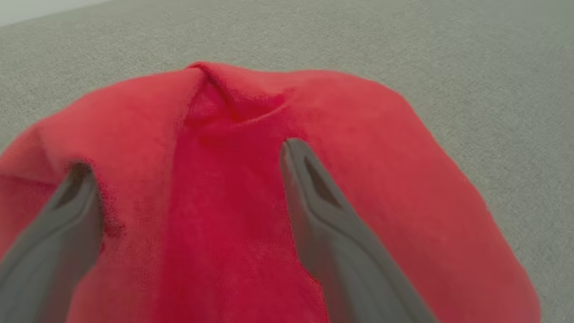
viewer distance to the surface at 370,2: 17.4 inches
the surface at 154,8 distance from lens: 14.6 inches
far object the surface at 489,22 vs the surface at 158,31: The surface at 489,22
